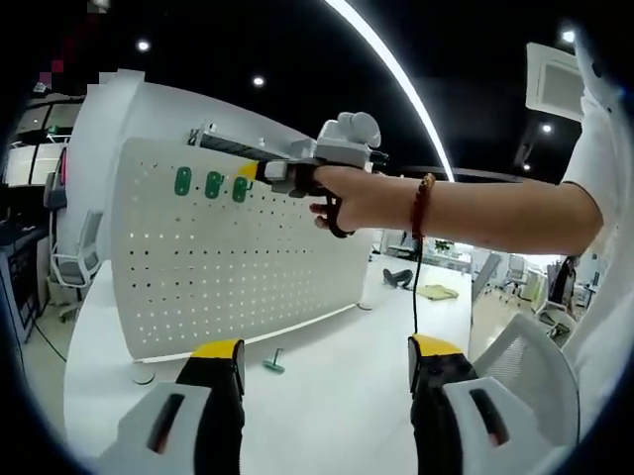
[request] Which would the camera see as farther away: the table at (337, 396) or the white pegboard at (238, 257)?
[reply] the white pegboard
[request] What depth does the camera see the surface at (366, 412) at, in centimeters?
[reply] 24.6 cm
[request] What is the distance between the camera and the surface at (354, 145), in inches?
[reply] 8.8 in
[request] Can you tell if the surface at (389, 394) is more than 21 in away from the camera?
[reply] no
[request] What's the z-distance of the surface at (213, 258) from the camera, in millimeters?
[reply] 323 mm
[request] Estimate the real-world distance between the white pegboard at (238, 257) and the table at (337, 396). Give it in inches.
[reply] 11.9 in
